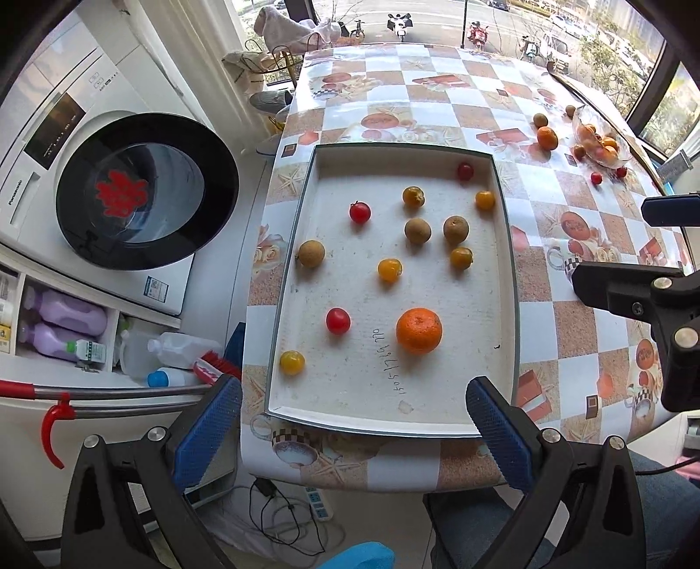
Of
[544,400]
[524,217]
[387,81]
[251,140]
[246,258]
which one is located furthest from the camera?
[251,140]

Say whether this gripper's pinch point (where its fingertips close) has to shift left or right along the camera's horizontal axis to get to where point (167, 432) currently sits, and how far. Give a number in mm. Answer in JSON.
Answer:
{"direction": "left", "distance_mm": 58}

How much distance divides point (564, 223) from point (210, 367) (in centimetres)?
80.9

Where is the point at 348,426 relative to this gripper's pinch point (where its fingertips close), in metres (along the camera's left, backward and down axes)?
(0.004, -0.076, 0.071)

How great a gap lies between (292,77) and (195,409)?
106.1 cm

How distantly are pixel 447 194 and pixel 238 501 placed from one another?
1115mm

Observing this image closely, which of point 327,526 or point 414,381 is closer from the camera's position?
point 414,381

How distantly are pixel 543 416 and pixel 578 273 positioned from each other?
200 mm

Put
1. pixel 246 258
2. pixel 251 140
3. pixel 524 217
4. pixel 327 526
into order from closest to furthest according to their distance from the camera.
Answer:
pixel 524 217
pixel 327 526
pixel 246 258
pixel 251 140

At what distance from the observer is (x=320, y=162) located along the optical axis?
29.4cm

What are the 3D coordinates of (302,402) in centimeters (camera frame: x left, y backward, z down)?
(4.7, -23.7, 9.6)

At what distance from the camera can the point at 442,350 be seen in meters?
0.231

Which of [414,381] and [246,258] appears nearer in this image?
[414,381]

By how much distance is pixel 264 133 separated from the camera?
100.4cm

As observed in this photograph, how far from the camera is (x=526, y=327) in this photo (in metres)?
0.230

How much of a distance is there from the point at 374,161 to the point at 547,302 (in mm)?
253

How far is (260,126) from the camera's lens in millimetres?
964

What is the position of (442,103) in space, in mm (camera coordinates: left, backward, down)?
(-140, -322, -306)

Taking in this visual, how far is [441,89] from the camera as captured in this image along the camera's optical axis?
0.332m

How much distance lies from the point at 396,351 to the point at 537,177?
29.5cm

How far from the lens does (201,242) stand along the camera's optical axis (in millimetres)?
693

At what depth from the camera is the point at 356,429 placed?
0.654 feet

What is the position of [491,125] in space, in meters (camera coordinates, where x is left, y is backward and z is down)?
(-0.207, -0.301, -0.259)

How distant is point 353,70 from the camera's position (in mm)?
374

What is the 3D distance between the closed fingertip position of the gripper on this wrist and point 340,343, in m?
0.115

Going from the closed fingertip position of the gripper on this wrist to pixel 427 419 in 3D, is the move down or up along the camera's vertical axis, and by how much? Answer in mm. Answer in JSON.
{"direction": "down", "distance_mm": 72}

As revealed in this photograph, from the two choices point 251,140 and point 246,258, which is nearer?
point 246,258
